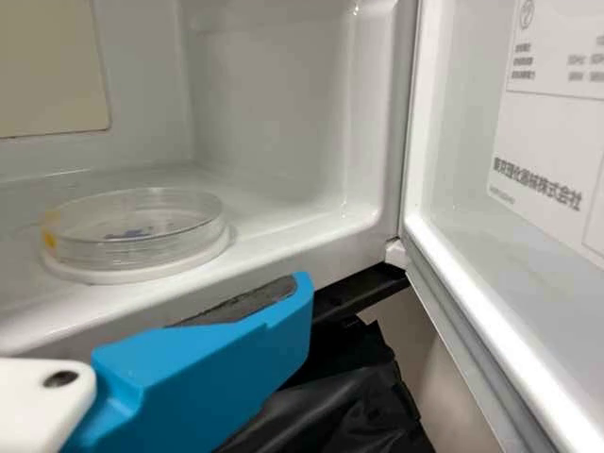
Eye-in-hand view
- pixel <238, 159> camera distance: 0.39 m.
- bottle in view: No.
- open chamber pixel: <275, 113>
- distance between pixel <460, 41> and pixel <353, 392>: 0.19 m.
